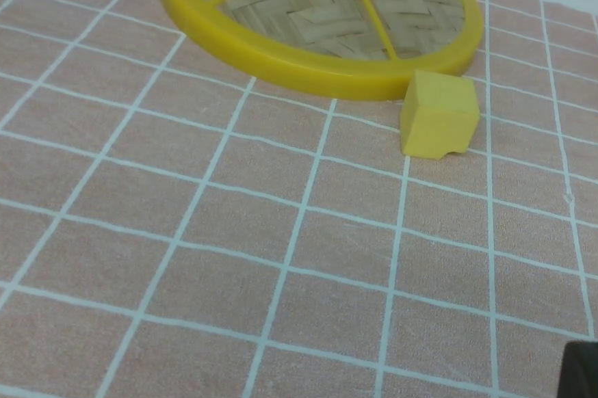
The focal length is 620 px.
1. Compared to 0.83 in, is the yellow cube wider? Answer yes or no.
yes
2. Calculate the distance from the woven lid located at (303, 11) to the yellow cube located at (440, 109).
4.5 in
3. please estimate depth for the woven lid
14.7 in
4. Find the depth of the yellow cube.
12.8 in
